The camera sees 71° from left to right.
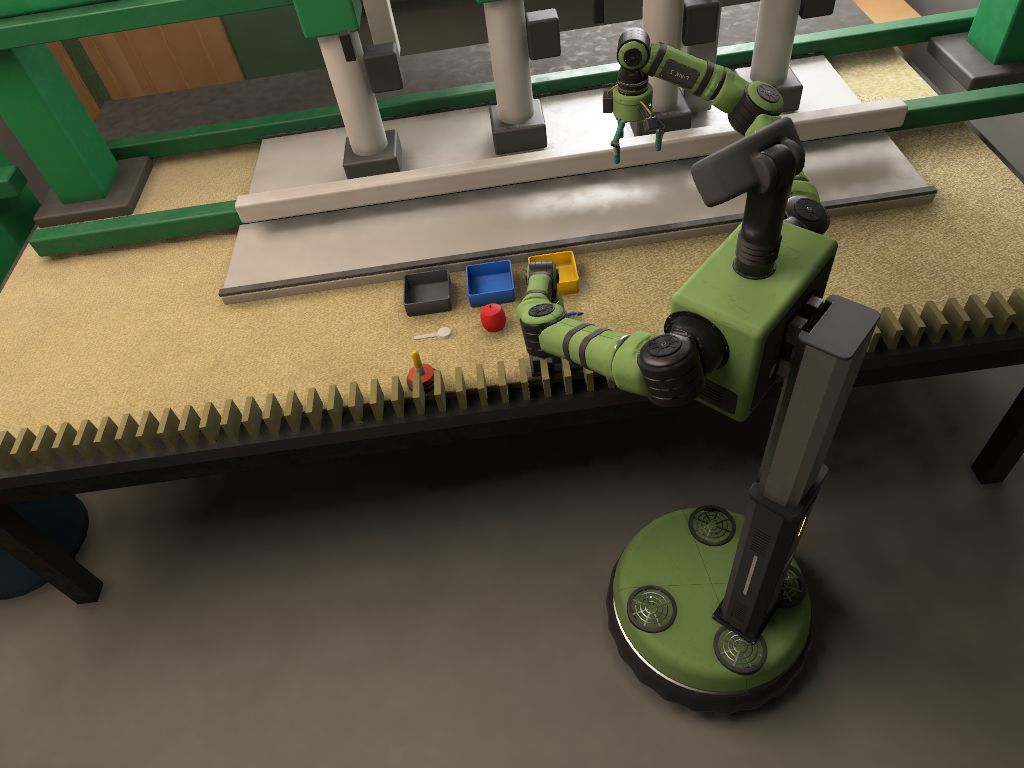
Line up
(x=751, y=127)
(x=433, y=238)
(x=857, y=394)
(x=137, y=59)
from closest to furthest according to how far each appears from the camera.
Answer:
(x=751, y=127), (x=433, y=238), (x=857, y=394), (x=137, y=59)

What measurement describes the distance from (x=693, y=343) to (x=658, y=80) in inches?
57.46

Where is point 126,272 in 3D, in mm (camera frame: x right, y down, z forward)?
(-1238, -358, 2326)

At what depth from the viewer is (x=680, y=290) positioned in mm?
1175

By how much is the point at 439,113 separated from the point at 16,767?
99.23 inches

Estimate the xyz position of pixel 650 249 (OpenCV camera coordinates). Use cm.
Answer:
(40.4, -39.2, 211.1)

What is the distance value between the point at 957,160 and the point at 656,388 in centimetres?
171.4

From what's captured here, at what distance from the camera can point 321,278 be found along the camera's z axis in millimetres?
2120

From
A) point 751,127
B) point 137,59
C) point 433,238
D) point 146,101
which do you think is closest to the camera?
point 751,127

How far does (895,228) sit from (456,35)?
2.918 metres

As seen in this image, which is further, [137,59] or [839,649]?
[137,59]

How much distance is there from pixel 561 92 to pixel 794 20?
815 millimetres

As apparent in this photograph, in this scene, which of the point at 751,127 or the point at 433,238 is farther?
the point at 433,238

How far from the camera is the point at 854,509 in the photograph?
2.395 metres

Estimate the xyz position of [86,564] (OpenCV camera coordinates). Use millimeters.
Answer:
(-1524, 646, 2593)

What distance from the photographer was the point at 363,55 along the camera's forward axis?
85.65 inches

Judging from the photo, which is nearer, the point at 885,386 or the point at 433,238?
the point at 433,238

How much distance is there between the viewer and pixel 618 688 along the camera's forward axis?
2113 millimetres

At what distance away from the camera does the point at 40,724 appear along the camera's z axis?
2.237 m

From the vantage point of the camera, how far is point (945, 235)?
2.009 metres

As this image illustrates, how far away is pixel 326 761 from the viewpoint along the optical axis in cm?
207.4

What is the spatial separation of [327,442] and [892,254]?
160.2 cm

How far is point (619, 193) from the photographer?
2.244m
